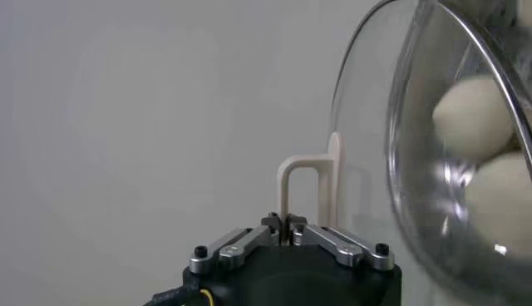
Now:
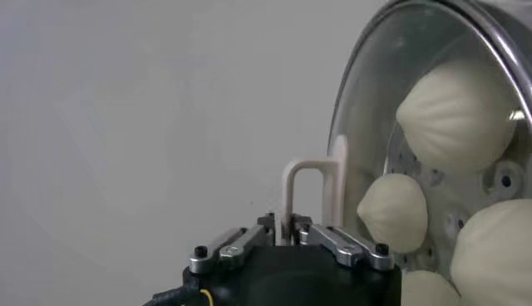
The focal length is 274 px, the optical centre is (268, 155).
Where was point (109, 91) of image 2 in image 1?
[166, 12]
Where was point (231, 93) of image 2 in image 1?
[289, 23]
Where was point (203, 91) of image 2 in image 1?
[260, 19]
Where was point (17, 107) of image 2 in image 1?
[74, 22]
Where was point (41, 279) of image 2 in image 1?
[84, 196]
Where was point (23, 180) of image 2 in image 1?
[75, 96]
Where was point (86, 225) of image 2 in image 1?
[132, 147]
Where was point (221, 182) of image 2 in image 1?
[270, 114]
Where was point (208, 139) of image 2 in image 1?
[261, 68]
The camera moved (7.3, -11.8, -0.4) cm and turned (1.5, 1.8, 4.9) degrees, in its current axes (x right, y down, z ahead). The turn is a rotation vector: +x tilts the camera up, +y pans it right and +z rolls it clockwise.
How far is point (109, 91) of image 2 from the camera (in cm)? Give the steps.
Same point in image 1: (166, 12)
Lens distortion: small
With the camera's turn undone = (166, 12) rotated by (-1.5, -1.8, -4.9) degrees = (146, 29)
Disparity in y = 29 − 91 = -62 px
Pixels from centre = 29 − 155 = -126 px
Depth = (focal length × move down − pixels from centre × move ahead) / disparity = (274 × (-11.8) − (-126) × (-0.4)) / (-62) = (-3233.2 − 50.4) / (-62) = -3283.6 / (-62) = 53.0 cm
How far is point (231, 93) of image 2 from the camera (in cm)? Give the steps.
Same point in image 1: (289, 23)
Lens distortion: small
With the camera's turn undone = (289, 23) rotated by (-1.5, -1.8, -4.9) degrees = (269, 31)
Disparity in y = 31 − 93 = -62 px
Pixels from centre = 31 − 155 = -124 px
Depth = (focal length × move down − pixels from centre × move ahead) / disparity = (274 × (-11.8) − (-124) × (-0.4)) / (-62) = (-3233.2 − 49.6) / (-62) = -3282.8 / (-62) = 52.9 cm
